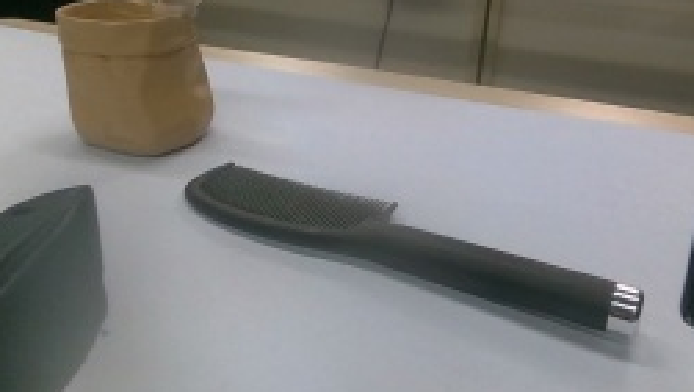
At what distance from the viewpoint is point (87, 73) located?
1.070ft

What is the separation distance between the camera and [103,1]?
14.29 inches

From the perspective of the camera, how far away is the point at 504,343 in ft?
0.725

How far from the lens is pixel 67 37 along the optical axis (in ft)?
1.064

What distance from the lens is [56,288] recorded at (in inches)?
2.93

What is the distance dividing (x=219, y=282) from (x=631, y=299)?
6.13 inches

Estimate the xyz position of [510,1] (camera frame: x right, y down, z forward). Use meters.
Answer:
(0.391, -0.468, 1.422)

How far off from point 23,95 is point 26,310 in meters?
0.419

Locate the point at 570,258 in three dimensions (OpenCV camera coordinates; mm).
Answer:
(99, 27, 269)

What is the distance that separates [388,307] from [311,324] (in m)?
0.031

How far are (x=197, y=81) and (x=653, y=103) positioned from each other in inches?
52.65

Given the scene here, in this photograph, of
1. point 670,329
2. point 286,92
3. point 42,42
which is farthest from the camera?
point 42,42

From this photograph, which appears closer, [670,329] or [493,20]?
[670,329]

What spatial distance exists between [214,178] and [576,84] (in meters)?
1.324

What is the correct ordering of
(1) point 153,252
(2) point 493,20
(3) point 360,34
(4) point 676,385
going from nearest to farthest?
(4) point 676,385 < (1) point 153,252 < (2) point 493,20 < (3) point 360,34

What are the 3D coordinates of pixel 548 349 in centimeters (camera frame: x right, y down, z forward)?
(7.2, 5.5, 21.9)

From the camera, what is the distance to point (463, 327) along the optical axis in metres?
0.228

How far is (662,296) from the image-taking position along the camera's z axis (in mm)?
246

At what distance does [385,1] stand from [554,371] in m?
1.422

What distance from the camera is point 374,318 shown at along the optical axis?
0.231 meters

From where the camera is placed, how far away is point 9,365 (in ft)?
0.212

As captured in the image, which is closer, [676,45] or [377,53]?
[676,45]

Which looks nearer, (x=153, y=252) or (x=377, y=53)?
(x=153, y=252)
